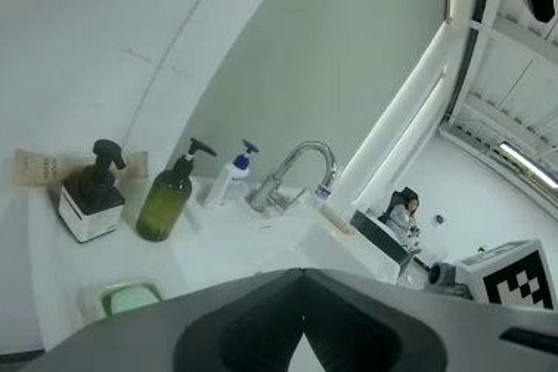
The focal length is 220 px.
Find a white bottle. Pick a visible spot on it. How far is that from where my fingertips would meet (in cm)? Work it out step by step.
Where the fingertips would meet: at (320, 263), depth ≈ 11.0 cm
White bottle: at (226, 185), depth ≈ 44.1 cm
Ahead = object depth − fingertip depth = 44.1 − 11.0 = 33.1 cm
Right of the fingertips ≈ -16.9 cm
Down from the fingertips ≈ -0.4 cm
Distance = √(ahead² + right² + down²) = √(33.1² + (-16.9)² + (-0.4)²) = 37.2 cm
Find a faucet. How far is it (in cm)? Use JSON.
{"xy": [266, 194], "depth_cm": 58.8}
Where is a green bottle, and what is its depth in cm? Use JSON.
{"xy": [170, 191], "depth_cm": 29.0}
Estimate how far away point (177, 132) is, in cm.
37.3
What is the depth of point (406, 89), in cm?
171.0
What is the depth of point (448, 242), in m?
3.599
